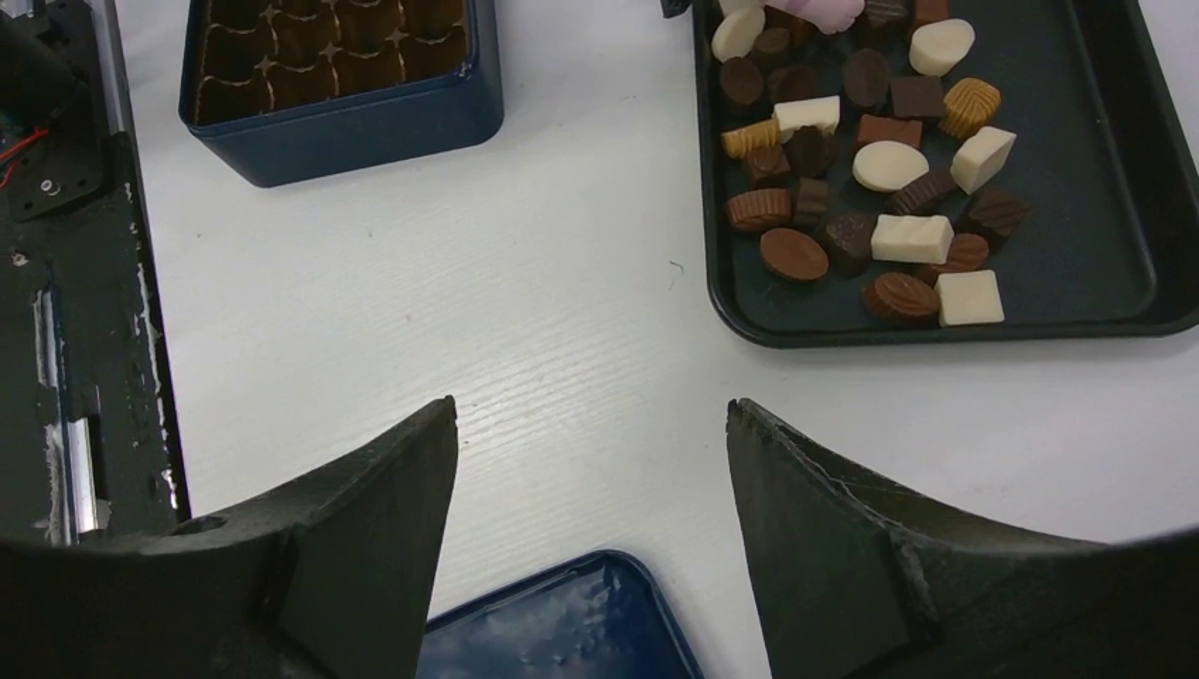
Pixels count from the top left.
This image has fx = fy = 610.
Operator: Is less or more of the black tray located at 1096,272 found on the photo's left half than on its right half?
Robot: less
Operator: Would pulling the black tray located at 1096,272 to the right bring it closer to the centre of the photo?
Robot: no
